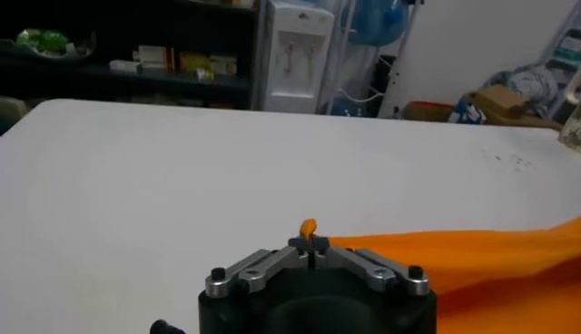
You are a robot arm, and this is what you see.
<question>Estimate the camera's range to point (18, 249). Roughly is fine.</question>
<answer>Roughly 0.28 metres.</answer>
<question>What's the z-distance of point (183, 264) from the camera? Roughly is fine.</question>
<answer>The camera is 0.30 metres from point (183, 264).</answer>
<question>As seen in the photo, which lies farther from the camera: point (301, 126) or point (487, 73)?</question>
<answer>Point (487, 73) is further.</answer>
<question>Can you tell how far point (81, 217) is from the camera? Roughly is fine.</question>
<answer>Roughly 0.32 metres.</answer>
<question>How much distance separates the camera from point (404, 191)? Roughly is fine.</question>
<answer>Estimated at 0.46 metres.</answer>
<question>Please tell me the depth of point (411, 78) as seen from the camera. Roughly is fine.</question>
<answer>Point (411, 78) sits about 2.09 metres away.</answer>
